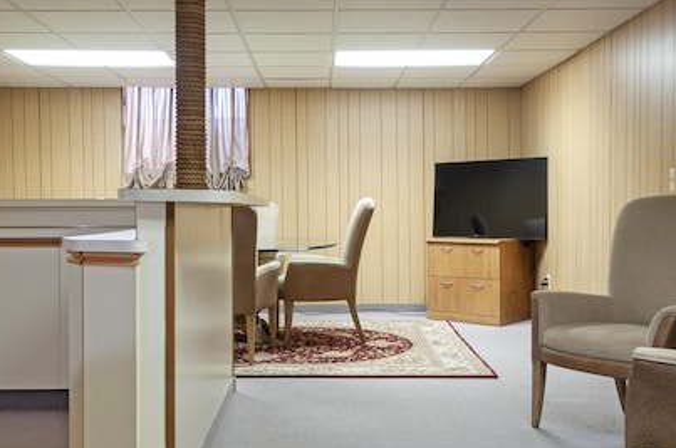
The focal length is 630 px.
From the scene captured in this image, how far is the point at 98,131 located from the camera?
6.46 metres

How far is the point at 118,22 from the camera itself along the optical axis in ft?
13.7

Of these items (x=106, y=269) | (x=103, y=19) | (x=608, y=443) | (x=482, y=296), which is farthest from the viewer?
(x=482, y=296)

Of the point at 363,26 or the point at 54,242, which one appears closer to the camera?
the point at 54,242

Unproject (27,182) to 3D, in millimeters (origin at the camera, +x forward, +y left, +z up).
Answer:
(6469, 3203, 435)

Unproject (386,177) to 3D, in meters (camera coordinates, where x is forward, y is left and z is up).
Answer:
(6.57, -0.51, 0.49)

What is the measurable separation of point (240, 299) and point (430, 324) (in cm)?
219

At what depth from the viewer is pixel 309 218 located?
21.6ft

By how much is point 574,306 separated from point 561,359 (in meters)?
0.34

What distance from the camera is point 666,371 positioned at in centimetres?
175

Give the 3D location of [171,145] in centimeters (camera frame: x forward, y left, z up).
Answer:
(649, 172, 82)

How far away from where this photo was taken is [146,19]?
4.13 m

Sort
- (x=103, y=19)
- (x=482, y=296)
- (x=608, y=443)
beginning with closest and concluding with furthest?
(x=608, y=443)
(x=103, y=19)
(x=482, y=296)

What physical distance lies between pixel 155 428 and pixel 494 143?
525 centimetres

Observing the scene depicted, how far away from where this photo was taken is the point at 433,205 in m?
6.50

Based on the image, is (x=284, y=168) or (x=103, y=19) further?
(x=284, y=168)

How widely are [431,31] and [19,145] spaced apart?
175 inches

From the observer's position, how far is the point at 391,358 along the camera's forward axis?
4.31 metres

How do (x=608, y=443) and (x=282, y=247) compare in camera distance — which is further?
(x=282, y=247)

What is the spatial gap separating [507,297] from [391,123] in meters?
2.14

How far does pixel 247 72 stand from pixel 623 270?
3.83 m

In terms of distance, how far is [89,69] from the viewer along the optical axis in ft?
18.3

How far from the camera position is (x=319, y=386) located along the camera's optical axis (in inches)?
143
